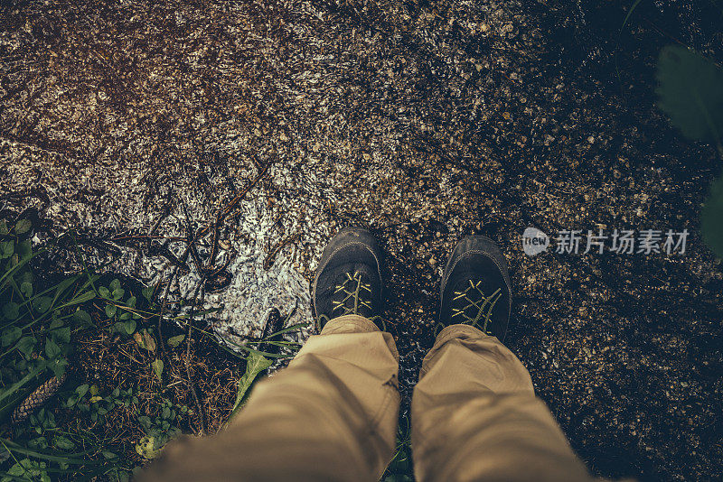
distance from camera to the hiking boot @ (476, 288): 0.663 m
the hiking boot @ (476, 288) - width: 0.113 m
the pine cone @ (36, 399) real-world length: 0.115 m
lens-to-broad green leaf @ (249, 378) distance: 0.669 m
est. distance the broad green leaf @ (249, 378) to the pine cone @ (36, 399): 0.345 m
